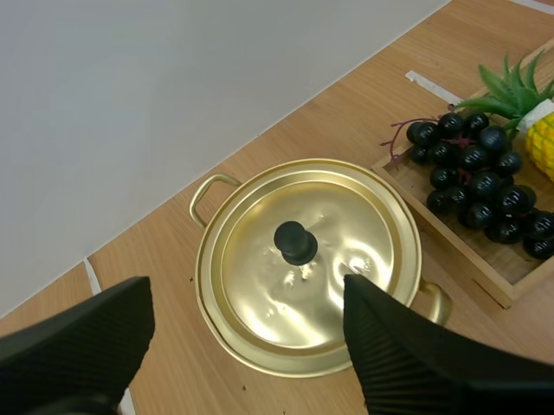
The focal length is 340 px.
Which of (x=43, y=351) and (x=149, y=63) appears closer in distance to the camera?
(x=43, y=351)

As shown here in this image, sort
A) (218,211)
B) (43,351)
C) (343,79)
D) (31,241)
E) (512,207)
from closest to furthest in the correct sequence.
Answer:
(43,351), (512,207), (218,211), (31,241), (343,79)

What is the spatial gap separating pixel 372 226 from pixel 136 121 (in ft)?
0.81

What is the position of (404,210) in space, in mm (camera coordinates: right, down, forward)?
(87, 3, 241)

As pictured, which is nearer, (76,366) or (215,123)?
(76,366)

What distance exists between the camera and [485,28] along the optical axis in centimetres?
40.0

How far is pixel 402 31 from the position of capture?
43.4 centimetres

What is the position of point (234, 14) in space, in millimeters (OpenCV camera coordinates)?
(-45, -178, 309)

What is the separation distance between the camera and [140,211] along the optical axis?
0.41 meters

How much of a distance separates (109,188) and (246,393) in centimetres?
25.1

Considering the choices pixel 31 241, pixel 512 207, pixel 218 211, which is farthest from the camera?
pixel 31 241

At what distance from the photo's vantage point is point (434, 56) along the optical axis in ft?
1.32

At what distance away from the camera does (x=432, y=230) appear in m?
0.29

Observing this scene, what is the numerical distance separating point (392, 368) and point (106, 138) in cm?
33.3

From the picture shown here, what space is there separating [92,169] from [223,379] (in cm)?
24.1

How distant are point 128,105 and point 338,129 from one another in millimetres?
225

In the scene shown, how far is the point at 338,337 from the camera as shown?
217 millimetres

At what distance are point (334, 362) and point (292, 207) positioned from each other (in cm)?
11.9

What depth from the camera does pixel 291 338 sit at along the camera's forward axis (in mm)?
227

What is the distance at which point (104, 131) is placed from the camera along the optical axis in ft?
1.04

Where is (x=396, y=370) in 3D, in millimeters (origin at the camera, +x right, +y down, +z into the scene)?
(25, 36, 74)

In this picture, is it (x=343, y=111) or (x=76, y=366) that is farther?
(x=343, y=111)

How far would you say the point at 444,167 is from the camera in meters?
0.29
